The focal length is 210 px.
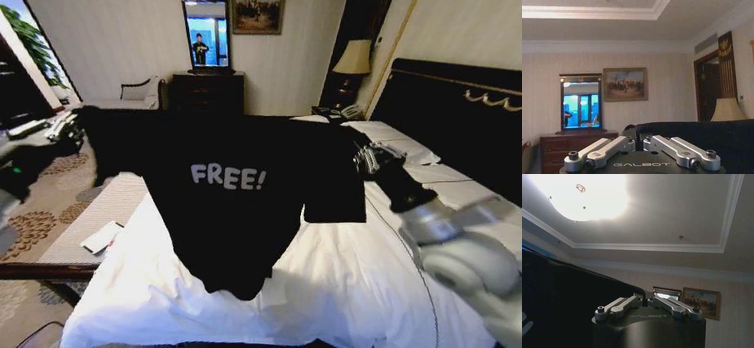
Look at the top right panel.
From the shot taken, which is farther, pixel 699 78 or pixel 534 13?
pixel 699 78

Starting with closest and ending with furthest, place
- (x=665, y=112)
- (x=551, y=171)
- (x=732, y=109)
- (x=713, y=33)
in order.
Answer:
(x=732, y=109)
(x=551, y=171)
(x=713, y=33)
(x=665, y=112)

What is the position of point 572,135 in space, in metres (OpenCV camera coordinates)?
(-0.945, 0.703, 2.929)

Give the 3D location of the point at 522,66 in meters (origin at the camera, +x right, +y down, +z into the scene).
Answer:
(-1.933, -0.342, 3.303)

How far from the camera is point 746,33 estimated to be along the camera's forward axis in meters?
2.581

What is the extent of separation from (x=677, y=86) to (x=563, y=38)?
2.174m

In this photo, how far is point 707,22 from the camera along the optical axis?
3.144m

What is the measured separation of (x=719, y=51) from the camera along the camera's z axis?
306.8cm

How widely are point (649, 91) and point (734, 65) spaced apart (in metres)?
1.462

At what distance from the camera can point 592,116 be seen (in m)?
3.446

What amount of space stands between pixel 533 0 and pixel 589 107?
5.940ft

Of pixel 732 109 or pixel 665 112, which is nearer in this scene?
pixel 732 109

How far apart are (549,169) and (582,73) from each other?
1582mm

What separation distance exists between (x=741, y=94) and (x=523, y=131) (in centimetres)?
326.3

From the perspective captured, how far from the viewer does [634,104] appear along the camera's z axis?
11.946ft

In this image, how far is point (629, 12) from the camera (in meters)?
2.789

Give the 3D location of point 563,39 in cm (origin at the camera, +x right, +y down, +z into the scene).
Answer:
(-127.1, -80.4, 342.6)

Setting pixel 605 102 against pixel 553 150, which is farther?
pixel 605 102

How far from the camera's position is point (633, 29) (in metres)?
3.205

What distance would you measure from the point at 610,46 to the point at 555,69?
1.036 meters

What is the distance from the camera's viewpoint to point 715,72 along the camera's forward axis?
11.671 ft

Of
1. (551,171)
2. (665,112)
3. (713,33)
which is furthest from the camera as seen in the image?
(665,112)

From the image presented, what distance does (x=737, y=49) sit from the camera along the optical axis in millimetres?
2742
